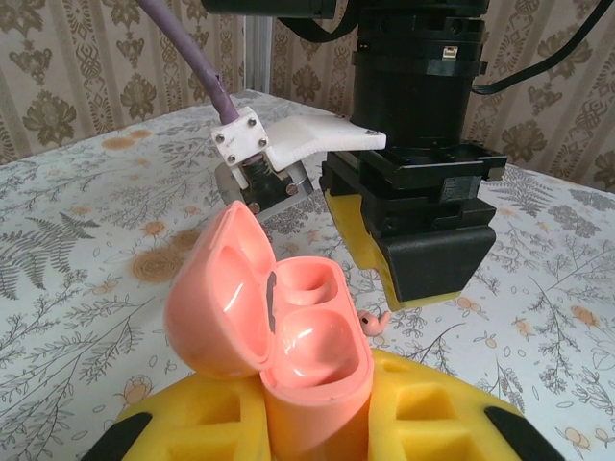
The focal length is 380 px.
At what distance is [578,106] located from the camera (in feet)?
1.825

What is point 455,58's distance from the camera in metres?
0.158

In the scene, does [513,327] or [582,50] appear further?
[582,50]

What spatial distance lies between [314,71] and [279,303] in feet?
2.445

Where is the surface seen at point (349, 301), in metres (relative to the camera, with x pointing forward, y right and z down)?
(0.090, 0.009, 0.017)

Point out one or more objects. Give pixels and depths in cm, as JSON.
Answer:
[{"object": "earbud", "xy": [373, 320], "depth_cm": 27.8}, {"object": "salmon-pink charging case", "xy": [317, 351], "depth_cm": 7.6}]

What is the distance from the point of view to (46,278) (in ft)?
0.972

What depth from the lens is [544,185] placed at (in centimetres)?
53.2

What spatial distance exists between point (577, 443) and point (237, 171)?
262 mm

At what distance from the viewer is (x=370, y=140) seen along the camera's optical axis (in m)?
0.166

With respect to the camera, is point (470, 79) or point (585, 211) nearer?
point (470, 79)

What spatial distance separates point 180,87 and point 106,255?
1.441 feet

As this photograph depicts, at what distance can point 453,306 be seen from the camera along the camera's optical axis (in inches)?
12.52

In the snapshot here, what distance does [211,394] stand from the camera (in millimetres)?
67

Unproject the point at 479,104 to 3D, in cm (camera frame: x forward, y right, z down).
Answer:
(62.3, 28.4, -21.3)

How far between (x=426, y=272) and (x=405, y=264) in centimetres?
1.4

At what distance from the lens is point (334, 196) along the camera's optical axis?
0.233 m

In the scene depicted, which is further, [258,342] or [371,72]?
[371,72]
